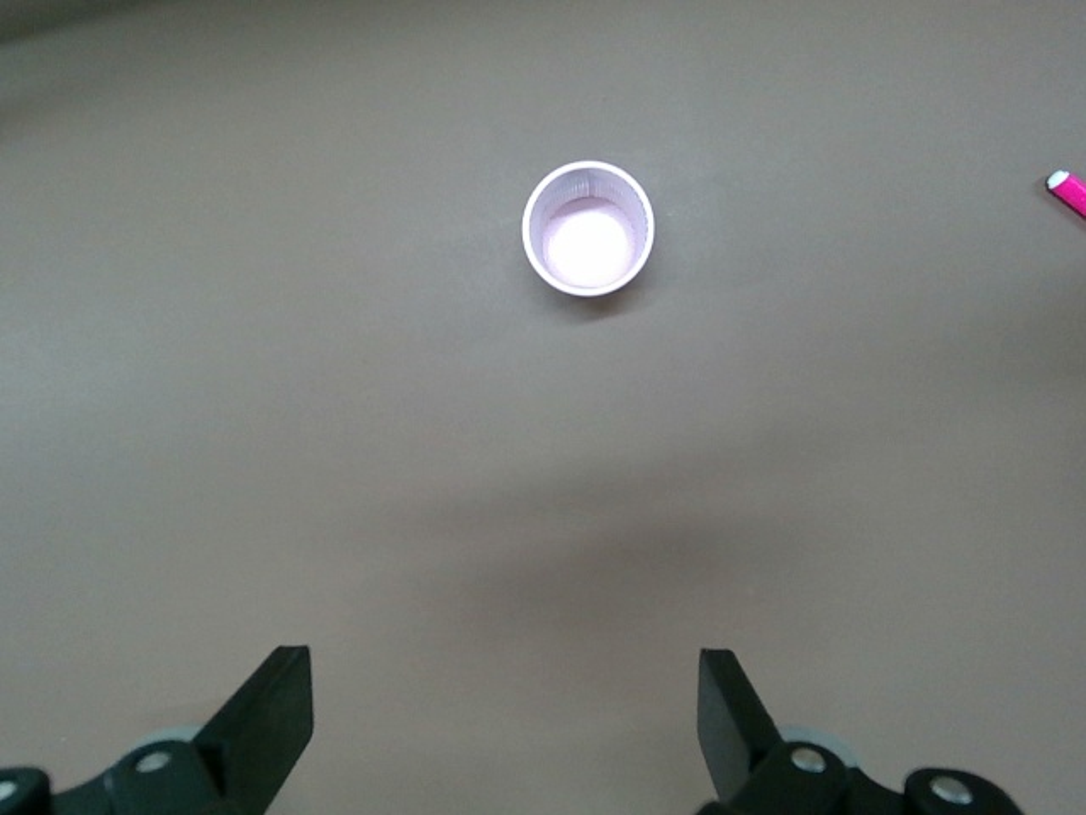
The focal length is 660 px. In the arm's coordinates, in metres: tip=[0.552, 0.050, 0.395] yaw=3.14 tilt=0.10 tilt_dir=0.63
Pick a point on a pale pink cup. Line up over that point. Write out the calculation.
Pale pink cup: pixel (589, 228)
Going straight down, the gripper lands at: (573, 419)
Error right in the image ≈ 0.016 m
Error up in the image ≈ 0.157 m
Image right, in the arm's axes = (cos(yaw), sin(yaw)) = (cos(3.14), sin(3.14)) = (-1.000, 0.002)
Image up, in the arm's axes = (-sin(yaw), cos(yaw)) = (-0.002, -1.000)
Move = error right × image right + error up × image up = 0.016 × (-1.000, 0.002) + 0.157 × (-0.002, -1.000) = (-0.016, -0.157) m
Goal = tip + move = (0.552, 0.050) + (-0.016, -0.157) = (0.536, -0.107) m
Length of the move = √((-0.016)² + (-0.157)²) = 0.158 m
Lined up to begin with (within 0.02 m)? 0.158 ≥ 0.02, so no
